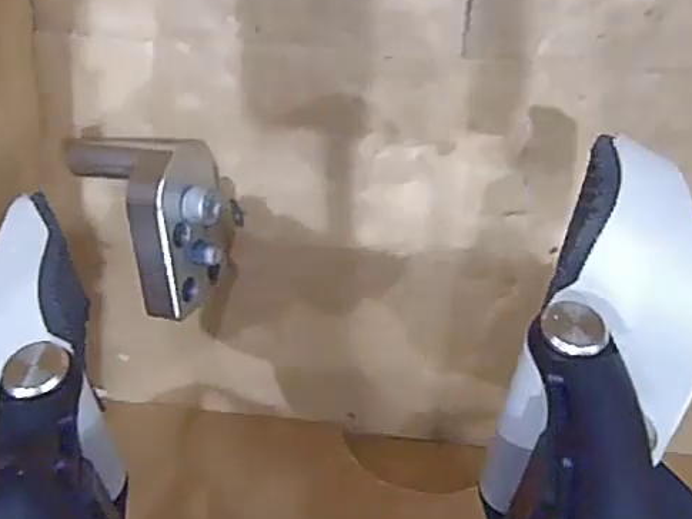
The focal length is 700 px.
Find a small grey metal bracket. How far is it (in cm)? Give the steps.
Location: (177, 243)
Edge pixels: (128, 230), (226, 176)
Size in pixels = sqrt((226 - 128)^2 + (230 - 176)^2) = 112 px
Actual size ≈ 2.9 cm
Depth = focal length * actual size / size in pixels = 700 * 2.9 / 112 = 18.1 cm
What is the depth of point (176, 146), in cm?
17.3
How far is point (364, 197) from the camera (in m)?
0.18
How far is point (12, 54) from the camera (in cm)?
16.8
